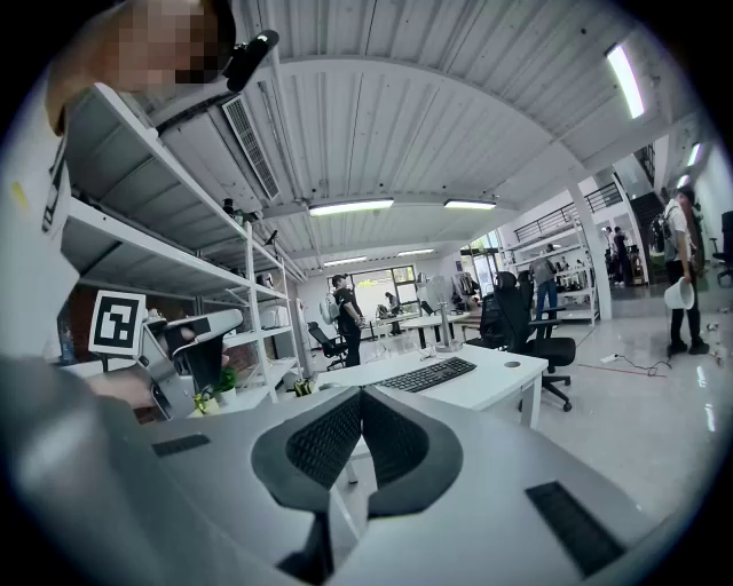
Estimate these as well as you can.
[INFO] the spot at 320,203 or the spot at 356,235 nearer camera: the spot at 320,203
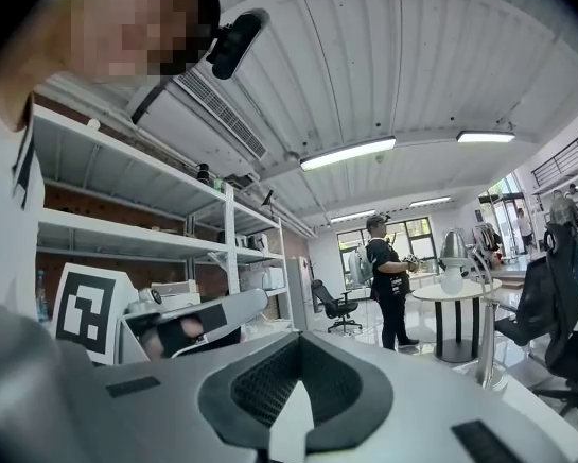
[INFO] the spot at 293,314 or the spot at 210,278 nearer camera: the spot at 210,278
